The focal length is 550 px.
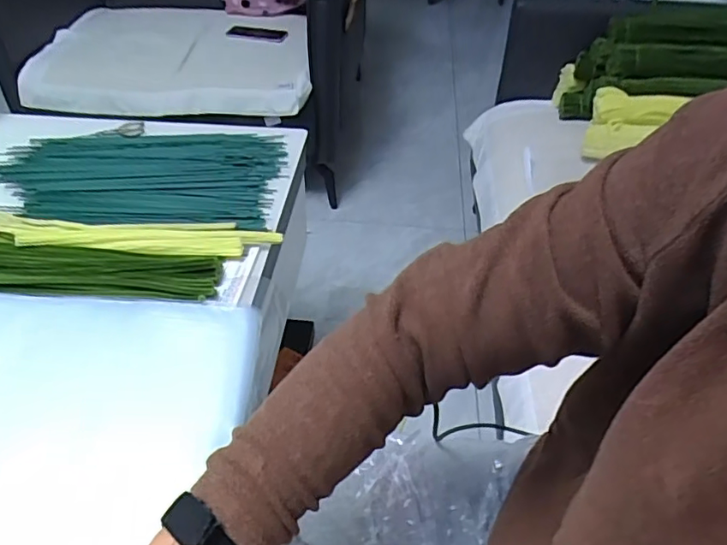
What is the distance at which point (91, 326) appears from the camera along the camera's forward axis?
55.8cm

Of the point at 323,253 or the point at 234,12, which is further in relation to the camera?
the point at 234,12

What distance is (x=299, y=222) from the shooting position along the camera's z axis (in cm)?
159.5

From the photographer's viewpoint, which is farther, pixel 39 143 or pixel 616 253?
pixel 39 143

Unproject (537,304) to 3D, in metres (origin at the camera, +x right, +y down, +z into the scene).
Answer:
(0.093, 0.017, 0.303)

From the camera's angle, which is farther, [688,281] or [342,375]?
[342,375]

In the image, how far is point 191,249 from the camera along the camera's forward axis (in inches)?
25.11

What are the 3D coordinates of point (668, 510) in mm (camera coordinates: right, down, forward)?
(136, 107, 255)

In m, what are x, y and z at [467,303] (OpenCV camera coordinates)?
(0.059, 0.018, 0.319)

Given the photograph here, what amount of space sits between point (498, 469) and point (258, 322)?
28.0cm

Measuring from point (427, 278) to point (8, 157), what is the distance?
2.444 ft

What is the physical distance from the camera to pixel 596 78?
123.6cm

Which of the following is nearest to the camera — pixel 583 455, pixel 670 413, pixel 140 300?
pixel 670 413

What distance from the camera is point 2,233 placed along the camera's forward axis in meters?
0.637

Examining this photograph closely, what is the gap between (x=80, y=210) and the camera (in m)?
0.721

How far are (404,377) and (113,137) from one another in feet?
2.378

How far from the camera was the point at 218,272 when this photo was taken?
61.1 centimetres

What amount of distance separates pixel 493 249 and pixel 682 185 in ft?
0.326

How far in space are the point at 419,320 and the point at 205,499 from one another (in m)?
0.163

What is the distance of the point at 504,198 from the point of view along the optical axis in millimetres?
1173

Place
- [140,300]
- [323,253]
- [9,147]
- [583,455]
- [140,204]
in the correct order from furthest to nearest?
[323,253], [9,147], [140,204], [140,300], [583,455]

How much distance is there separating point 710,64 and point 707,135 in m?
1.161

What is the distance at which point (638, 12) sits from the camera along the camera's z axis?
122.5 centimetres
